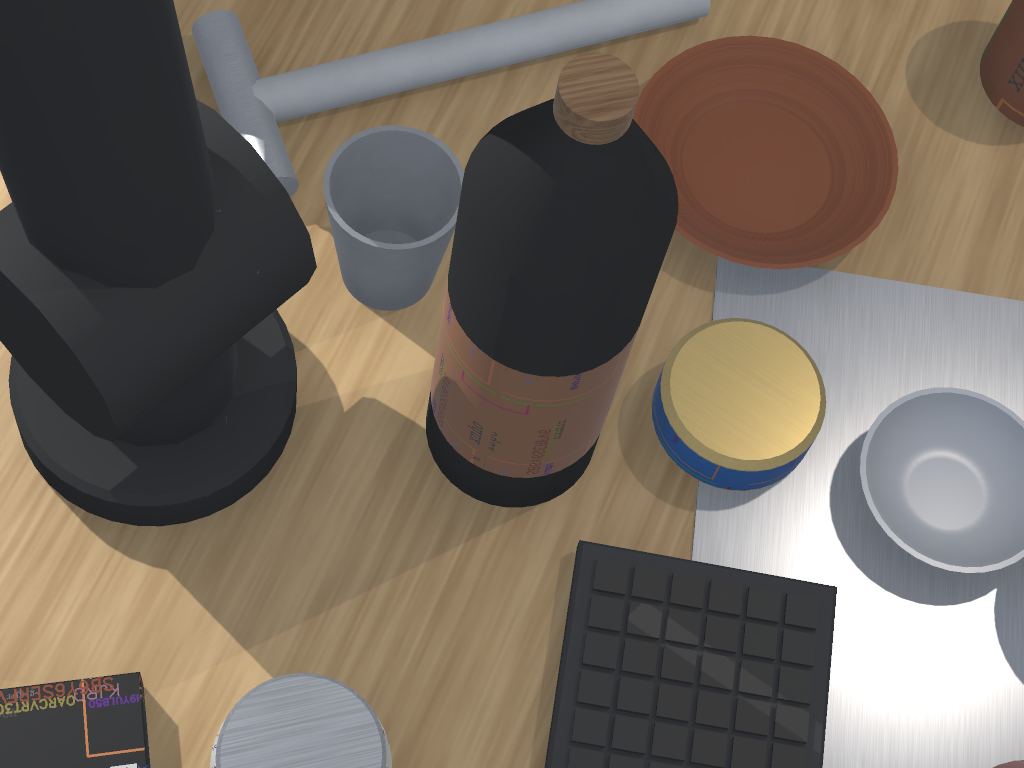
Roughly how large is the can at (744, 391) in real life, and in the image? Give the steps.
Actual span ≈ 8.8 cm
Opposite edges: (697, 478), (778, 329)
Apparent span = √((778 − 697)² + (478 − 329)²) = 170 px
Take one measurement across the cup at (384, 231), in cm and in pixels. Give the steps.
Actual span ≈ 9.9 cm
Opposite edges: (372, 307), (401, 126)
Apparent span = √((401 − 372)² + (307 − 126)²) = 183 px
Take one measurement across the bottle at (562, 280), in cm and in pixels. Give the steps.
Actual span ≈ 8.5 cm
Opposite edges: (450, 263), (650, 295)
Apparent span = √((650 − 450)² + (295 − 263)²) = 203 px
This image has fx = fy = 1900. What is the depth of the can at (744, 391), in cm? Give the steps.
Distance from the camera = focal length × actual span / apparent span = 1900 × 8.8 / 170 = 98.4 cm
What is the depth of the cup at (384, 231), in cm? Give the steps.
Distance from the camera = focal length × actual span / apparent span = 1900 × 9.9 / 183 = 102.8 cm
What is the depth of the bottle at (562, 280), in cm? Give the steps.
Distance from the camera = focal length × actual span / apparent span = 1900 × 8.5 / 203 = 79.6 cm
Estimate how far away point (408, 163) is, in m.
0.96
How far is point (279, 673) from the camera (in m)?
0.91
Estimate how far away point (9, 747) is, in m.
0.85
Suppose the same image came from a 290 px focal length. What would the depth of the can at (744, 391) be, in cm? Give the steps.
Distance from the camera = focal length × actual span / apparent span = 290 × 8.8 / 170 = 15.0 cm
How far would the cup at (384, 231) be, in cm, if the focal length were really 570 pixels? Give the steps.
Distance from the camera = focal length × actual span / apparent span = 570 × 9.9 / 183 = 30.8 cm
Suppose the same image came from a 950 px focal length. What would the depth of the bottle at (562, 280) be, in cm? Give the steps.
Distance from the camera = focal length × actual span / apparent span = 950 × 8.5 / 203 = 39.8 cm
